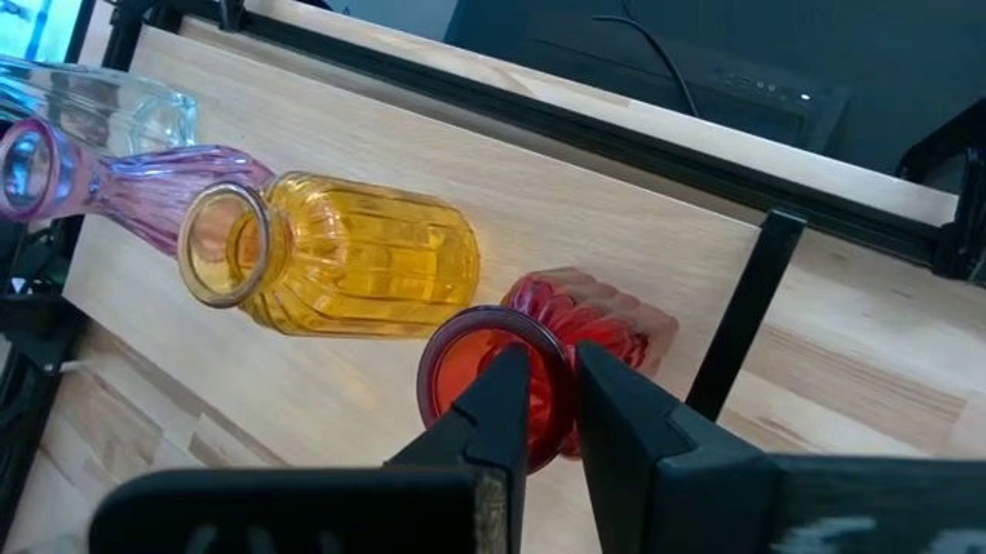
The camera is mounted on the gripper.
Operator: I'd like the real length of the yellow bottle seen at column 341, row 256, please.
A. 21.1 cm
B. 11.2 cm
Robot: B.
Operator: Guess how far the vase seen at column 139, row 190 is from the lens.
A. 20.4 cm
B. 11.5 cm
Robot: A.
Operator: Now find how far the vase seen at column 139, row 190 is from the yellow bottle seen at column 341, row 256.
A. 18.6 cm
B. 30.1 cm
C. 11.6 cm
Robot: C.
